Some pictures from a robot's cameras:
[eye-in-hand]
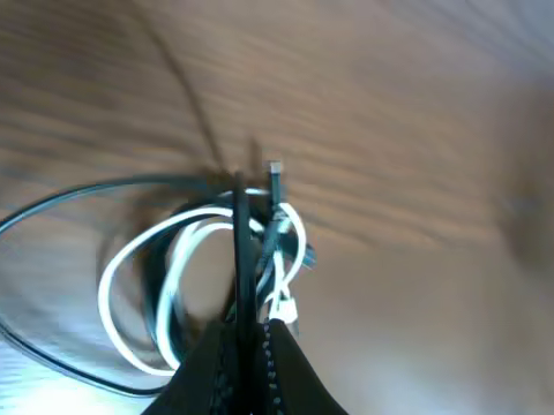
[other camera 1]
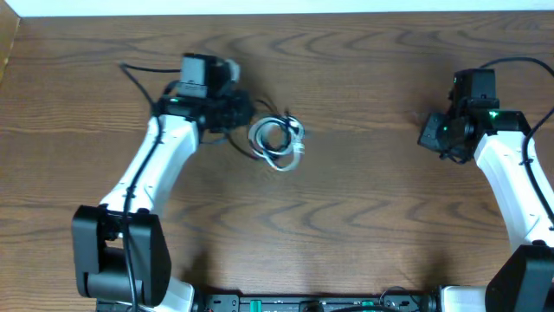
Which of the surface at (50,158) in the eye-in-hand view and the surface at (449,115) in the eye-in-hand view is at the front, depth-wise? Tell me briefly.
The surface at (50,158) in the eye-in-hand view sits closer.
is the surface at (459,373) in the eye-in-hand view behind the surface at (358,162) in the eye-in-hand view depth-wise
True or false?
True
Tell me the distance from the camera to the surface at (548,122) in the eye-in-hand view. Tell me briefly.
18.5 inches from the camera.
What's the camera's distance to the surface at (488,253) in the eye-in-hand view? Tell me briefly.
It's about 16.0 inches away.
